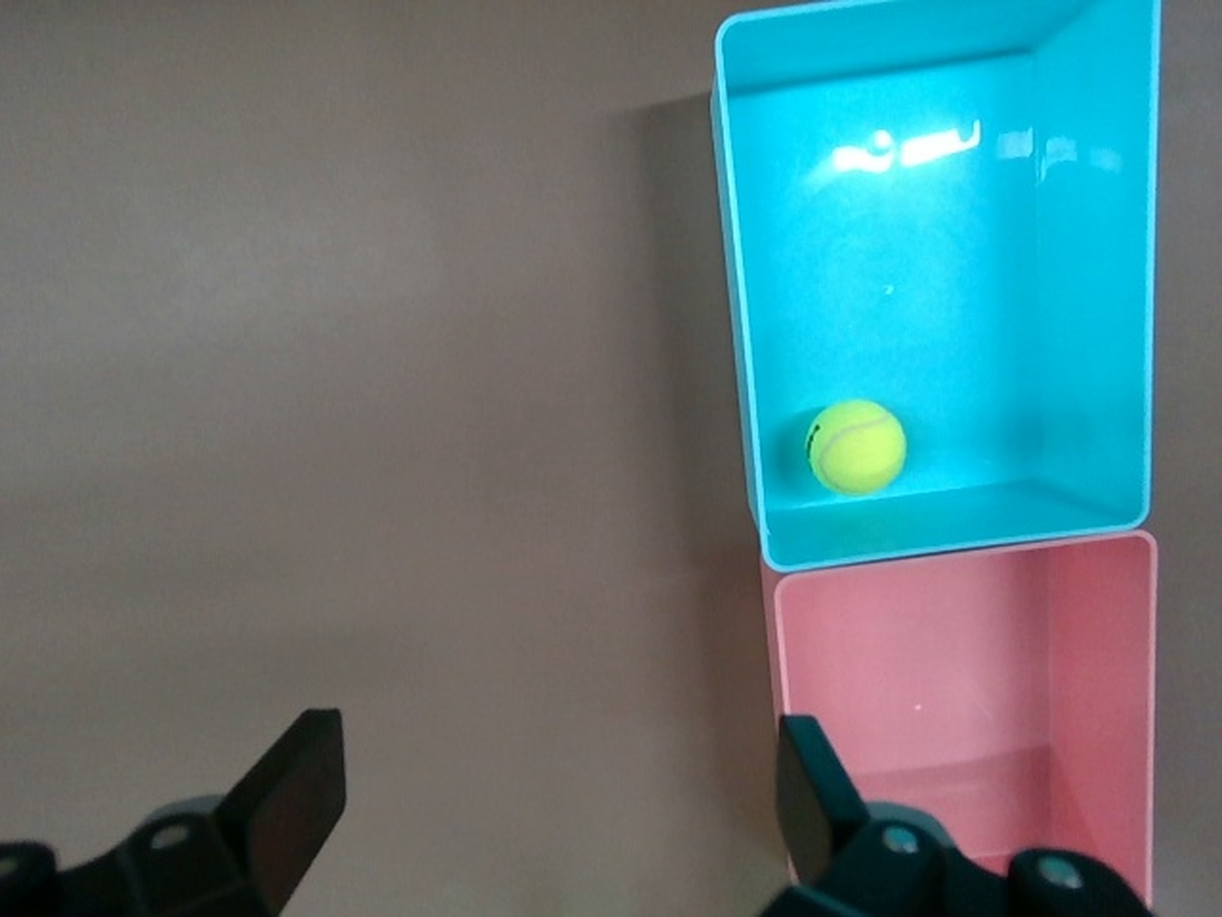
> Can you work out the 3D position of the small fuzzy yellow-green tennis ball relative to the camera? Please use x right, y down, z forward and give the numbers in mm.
154, -14, 477
